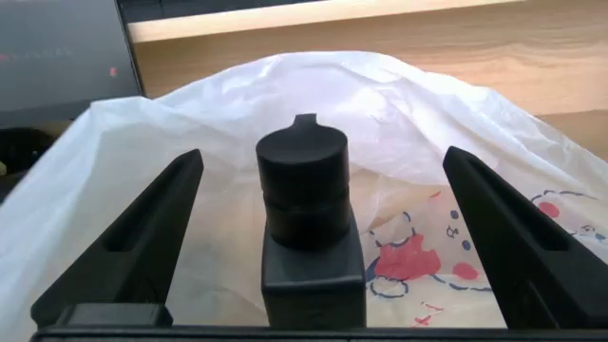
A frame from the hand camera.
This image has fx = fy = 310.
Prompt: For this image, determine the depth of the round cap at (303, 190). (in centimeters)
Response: around 9.4 cm

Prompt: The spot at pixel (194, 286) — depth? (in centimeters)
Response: around 17.3 cm

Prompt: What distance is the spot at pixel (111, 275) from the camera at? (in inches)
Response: around 2.6 in

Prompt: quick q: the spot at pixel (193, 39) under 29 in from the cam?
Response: yes

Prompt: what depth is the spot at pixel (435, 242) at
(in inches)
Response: around 9.0 in

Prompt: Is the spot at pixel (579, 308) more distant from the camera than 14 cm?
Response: no

